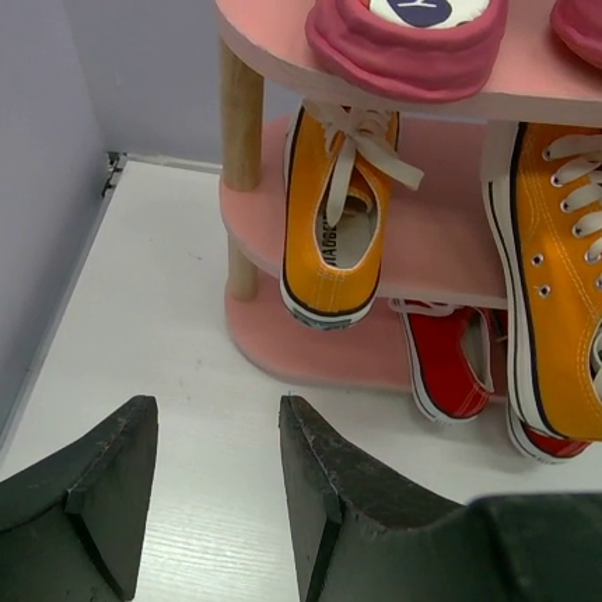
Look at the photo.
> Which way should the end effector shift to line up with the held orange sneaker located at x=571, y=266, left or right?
right
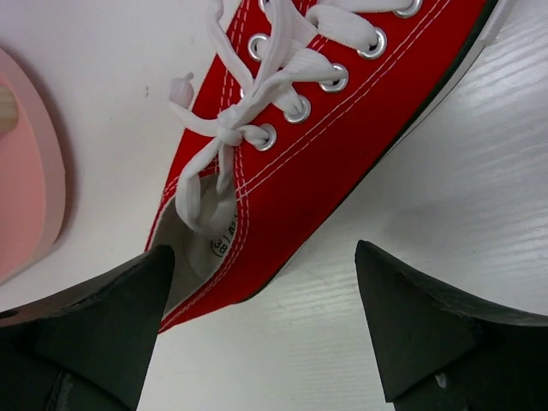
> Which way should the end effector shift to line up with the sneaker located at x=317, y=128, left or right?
right
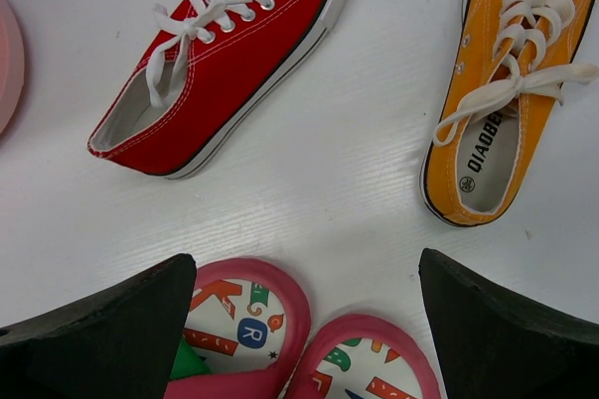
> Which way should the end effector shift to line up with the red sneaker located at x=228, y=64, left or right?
left
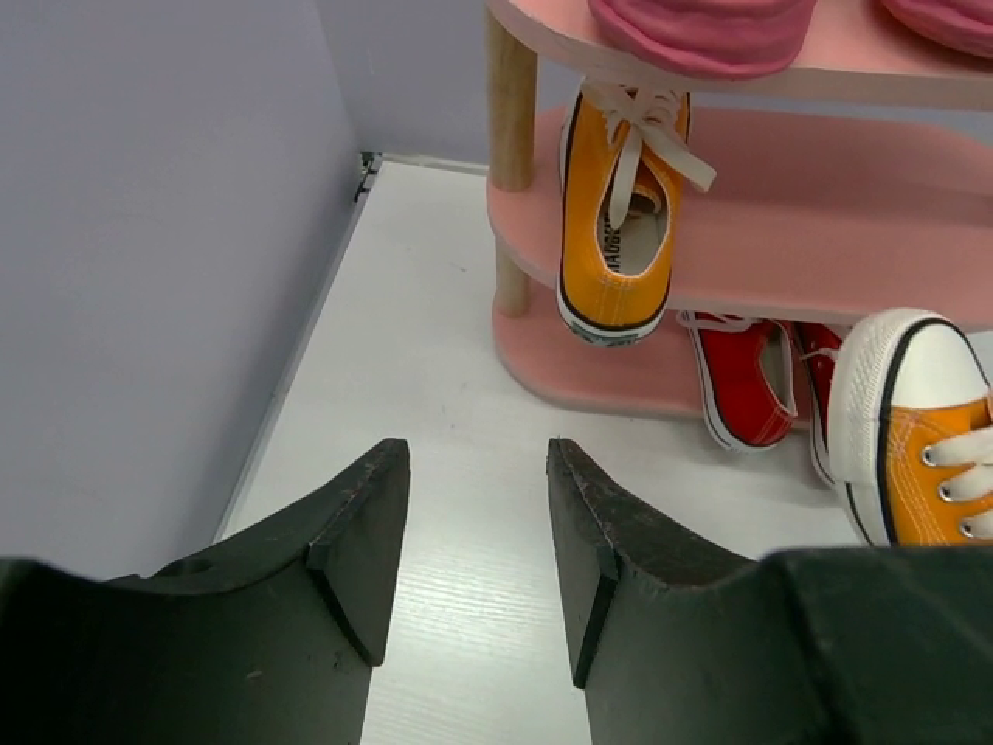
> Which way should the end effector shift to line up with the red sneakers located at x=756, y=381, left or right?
right
